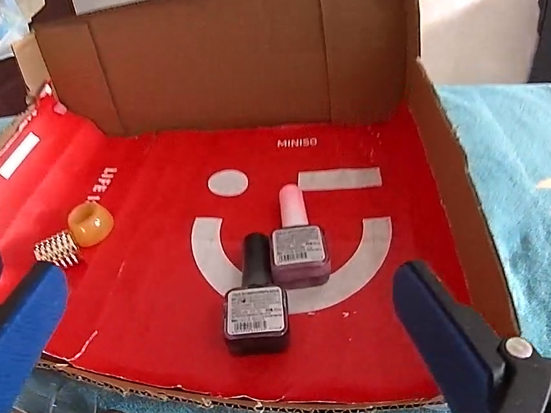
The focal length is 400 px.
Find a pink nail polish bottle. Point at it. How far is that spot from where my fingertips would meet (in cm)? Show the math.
Where the fingertips would meet: at (231, 259), depth ≈ 12.9 cm
Pink nail polish bottle: at (300, 262), depth ≈ 21.5 cm
Forward = object depth - fingertip depth = 21.5 - 12.9 = 8.6 cm
Right of the fingertips ≈ 4.0 cm
Down from the fingertips ≈ 2.7 cm
Straight-line distance = √(forward² + right² + down²) = √(8.6² + 4.0² + 2.7²) = 9.9 cm
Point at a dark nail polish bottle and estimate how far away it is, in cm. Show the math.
Location: (258, 306)
Edges: (225, 295), (285, 291)
Apparent span = √((285 - 225)² + (295 - 291)²) = 60 px
Actual span ≈ 3.2 cm
Distance from the camera = focal length · actual span / apparent span = 400 · 3.2 / 60 = 21.3 cm
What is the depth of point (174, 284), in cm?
24.1
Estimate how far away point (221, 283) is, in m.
0.237
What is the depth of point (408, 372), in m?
0.162
